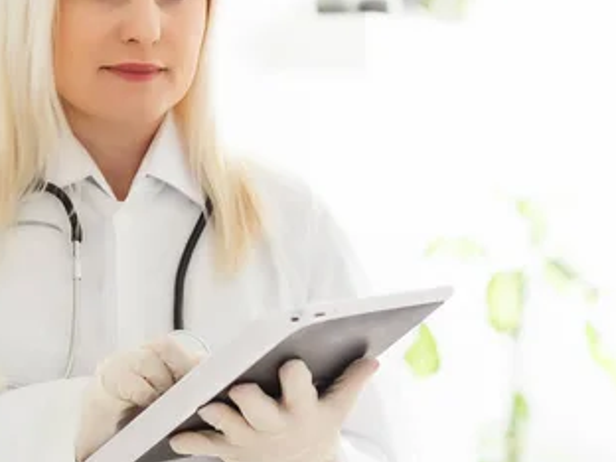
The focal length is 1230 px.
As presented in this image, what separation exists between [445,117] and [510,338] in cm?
69

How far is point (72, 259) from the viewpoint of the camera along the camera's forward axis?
1.08 metres

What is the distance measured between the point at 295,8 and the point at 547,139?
0.94 metres

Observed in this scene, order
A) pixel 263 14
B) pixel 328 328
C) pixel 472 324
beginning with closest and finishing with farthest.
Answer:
1. pixel 328 328
2. pixel 263 14
3. pixel 472 324

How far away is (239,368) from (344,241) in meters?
0.38

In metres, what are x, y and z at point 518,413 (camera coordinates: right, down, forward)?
(0.51, 0.44, 2.98)

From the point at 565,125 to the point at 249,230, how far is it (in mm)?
2093

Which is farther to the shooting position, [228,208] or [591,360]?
[591,360]

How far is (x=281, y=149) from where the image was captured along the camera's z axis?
2.23m

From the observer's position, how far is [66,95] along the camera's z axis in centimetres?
111

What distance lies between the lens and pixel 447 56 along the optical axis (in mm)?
2613

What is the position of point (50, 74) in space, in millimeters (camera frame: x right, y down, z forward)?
(-227, -138, 1074)

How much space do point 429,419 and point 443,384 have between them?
0.10m

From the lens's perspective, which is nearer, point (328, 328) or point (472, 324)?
point (328, 328)

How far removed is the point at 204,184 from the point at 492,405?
84.3 inches

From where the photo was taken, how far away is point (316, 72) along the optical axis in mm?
2287

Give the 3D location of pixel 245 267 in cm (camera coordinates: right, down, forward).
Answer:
(-6, 3, 113)

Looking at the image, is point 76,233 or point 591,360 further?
point 591,360

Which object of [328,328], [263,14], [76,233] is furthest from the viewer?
[263,14]

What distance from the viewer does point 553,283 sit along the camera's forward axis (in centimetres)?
287

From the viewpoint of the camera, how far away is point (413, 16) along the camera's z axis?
2.47 m

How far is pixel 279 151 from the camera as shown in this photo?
7.30ft

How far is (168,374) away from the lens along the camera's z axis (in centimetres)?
92
